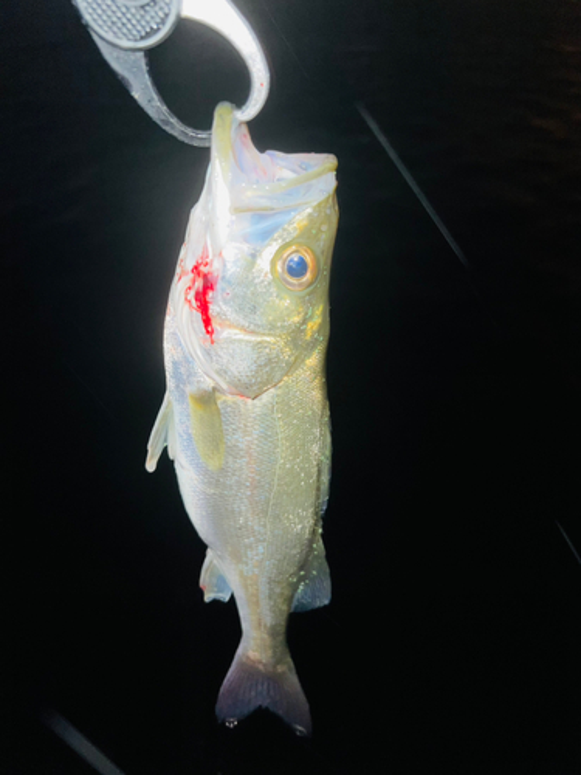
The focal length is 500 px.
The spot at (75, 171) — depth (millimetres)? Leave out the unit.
346
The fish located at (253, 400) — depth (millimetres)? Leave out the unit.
251
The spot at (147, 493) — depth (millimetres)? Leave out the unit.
361
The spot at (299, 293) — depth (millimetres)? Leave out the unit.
230
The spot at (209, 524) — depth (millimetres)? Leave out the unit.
273
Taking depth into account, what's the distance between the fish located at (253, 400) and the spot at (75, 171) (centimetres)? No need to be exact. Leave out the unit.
22
